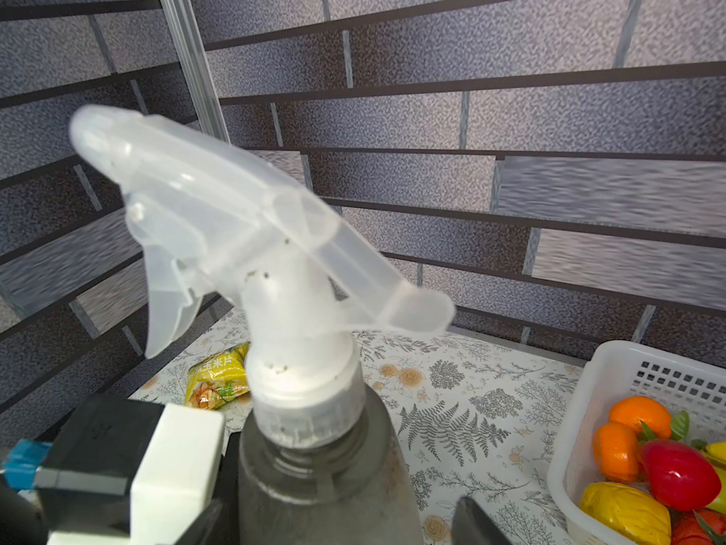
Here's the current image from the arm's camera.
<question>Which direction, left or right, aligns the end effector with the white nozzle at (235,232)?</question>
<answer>Left.</answer>
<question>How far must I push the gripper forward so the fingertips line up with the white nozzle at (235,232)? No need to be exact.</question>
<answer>About 0.01 m.</answer>
